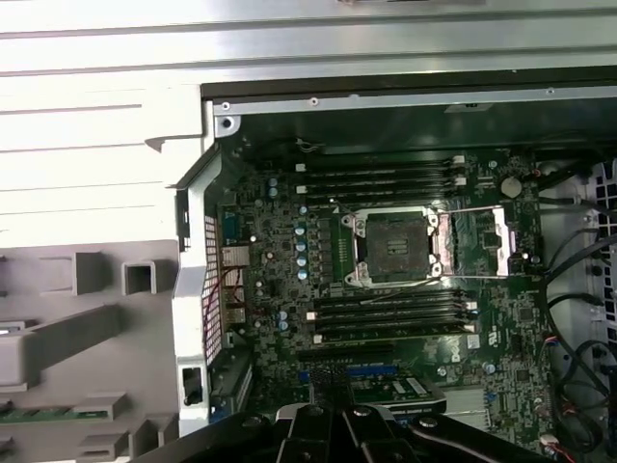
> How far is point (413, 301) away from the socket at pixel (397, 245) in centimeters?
Somewhere around 5.5 centimeters.
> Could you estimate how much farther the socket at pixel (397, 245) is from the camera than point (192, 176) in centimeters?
The gap is 13.8 centimeters.
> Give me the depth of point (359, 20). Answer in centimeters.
39.0 centimeters, roughly.
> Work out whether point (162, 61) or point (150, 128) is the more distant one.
I'd go with point (162, 61).
